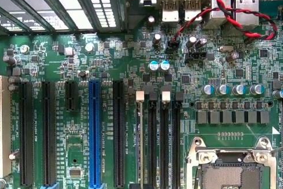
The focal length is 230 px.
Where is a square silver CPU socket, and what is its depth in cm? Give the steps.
Pixel: (232, 187)
Opposite edges: (186, 184), (275, 184)
Span in pixels = 275 - 186 = 89 px
Real span: about 7.6 cm
Depth = focal length * real span / span in pixels = 230 * 7.6 / 89 = 19.6 cm
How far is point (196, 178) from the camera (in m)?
0.196
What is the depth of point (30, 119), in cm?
20.2
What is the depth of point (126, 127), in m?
0.200
